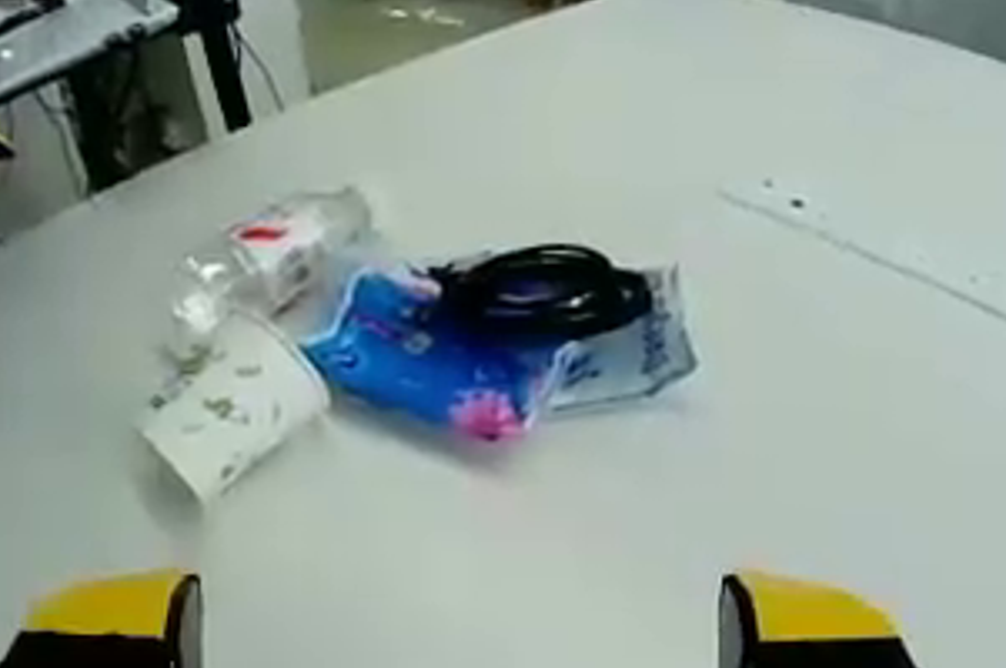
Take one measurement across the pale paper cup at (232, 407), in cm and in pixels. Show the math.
Physical size ≈ 5.3 cm
Endpoints: (194, 363), (269, 449)
Size in pixels = √((269 − 194)² + (449 − 363)²) = 114 px
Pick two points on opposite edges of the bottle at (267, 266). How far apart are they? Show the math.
Physical size ≈ 5.8 cm
Endpoints: (243, 225), (290, 306)
Size in pixels = √((290 − 243)² + (306 − 225)²) = 94 px
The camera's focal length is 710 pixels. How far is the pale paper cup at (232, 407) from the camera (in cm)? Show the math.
Distance from the camera = focal length × physical size ÷ size in pixels = 710 × 5.3 ÷ 114 = 33.0 cm
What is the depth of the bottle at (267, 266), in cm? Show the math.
Distance from the camera = focal length × physical size ÷ size in pixels = 710 × 5.8 ÷ 94 = 43.8 cm
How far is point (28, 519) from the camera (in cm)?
31.6
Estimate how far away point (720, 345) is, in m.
0.374
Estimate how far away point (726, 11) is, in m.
0.921
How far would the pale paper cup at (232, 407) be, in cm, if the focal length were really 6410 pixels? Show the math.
Distance from the camera = focal length × physical size ÷ size in pixels = 6410 × 5.3 ÷ 114 = 298.0 cm
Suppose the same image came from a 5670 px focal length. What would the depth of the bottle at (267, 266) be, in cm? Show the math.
Distance from the camera = focal length × physical size ÷ size in pixels = 5670 × 5.8 ÷ 94 = 349.9 cm
